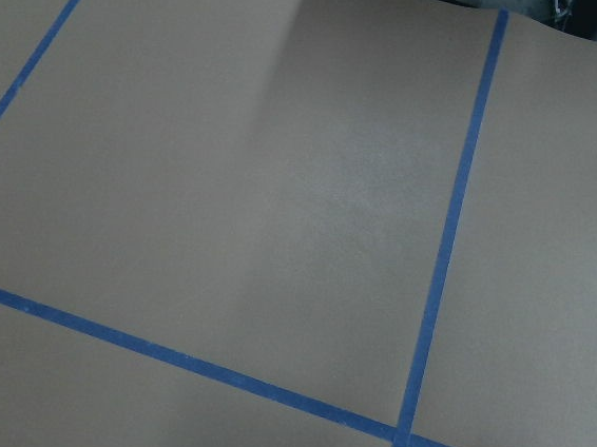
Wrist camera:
(1) When you look at this photo, can you tell me which of the two, the point at <499, 250> or the point at <251, 33>, is positioned farther away from the camera that took it?
Solution: the point at <251, 33>
(2) please estimate depth for the point at <207, 239>
Solution: roughly 15.2 inches
(3) How far does the camera sit from the point at <371, 6>?
Solution: roughly 19.0 inches
